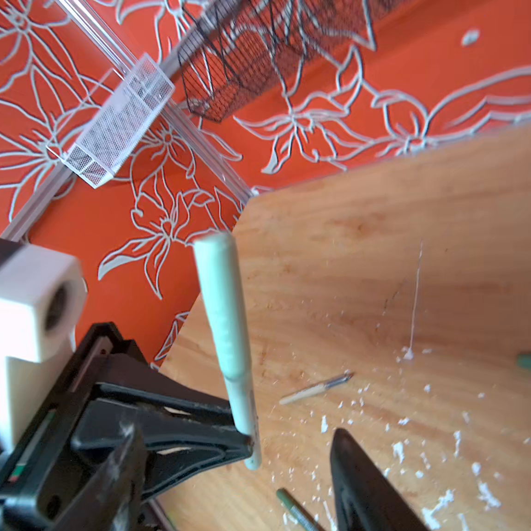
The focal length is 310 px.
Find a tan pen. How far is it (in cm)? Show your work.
Pixel: (312, 389)
Endpoints: (280, 404), (352, 374)
Apparent size = √((352 − 280)² + (404 − 374)²) = 78 px
Physical size ≈ 11.9 cm
Distance = focal length × physical size / apparent size = 310 × 11.9 / 78 = 47.3 cm
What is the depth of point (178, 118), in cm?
85.1
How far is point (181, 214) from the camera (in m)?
0.873
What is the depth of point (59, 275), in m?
0.116
